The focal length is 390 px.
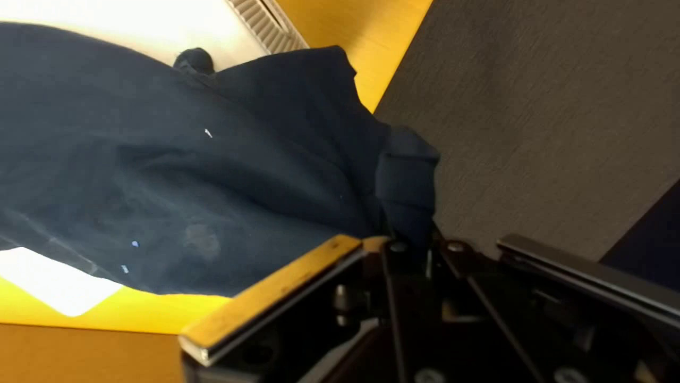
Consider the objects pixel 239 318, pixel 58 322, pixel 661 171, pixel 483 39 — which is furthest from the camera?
pixel 661 171

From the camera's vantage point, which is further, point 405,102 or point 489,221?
point 489,221

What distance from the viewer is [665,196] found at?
145.7 cm

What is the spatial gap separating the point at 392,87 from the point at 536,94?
471 mm

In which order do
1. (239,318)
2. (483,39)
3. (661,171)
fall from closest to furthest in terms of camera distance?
(239,318) → (483,39) → (661,171)

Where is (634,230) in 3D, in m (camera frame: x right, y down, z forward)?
(1.140, 0.150, 1.508)

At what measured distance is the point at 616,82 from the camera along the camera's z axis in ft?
4.124

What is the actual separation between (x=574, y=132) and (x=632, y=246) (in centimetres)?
54.7

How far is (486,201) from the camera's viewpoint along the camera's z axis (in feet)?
4.750

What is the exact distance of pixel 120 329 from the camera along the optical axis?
28.08 inches

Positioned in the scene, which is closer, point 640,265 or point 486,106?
point 486,106

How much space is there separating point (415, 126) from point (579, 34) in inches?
21.78

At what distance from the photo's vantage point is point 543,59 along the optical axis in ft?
3.991

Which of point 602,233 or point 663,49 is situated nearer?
point 663,49

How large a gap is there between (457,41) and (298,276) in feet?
4.045

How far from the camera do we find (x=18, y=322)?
2.210 ft

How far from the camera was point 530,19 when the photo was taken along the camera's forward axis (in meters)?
1.163

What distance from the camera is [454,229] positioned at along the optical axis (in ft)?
4.936

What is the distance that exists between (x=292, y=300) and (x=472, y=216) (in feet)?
4.838

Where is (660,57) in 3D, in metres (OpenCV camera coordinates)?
(1.007, -0.422, 1.226)

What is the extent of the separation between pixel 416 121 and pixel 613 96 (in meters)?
0.647

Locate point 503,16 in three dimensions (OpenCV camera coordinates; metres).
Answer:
(0.487, -0.520, 1.155)

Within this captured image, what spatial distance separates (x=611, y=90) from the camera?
4.157ft
